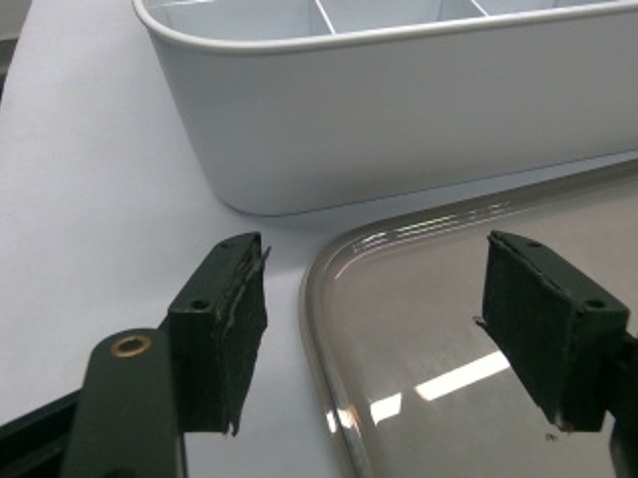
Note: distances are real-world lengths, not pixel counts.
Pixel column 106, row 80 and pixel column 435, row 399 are 22.8 centimetres apart.
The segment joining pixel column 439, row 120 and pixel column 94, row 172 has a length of 14.9 centimetres.
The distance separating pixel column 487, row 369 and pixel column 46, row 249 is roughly 16.7 centimetres.
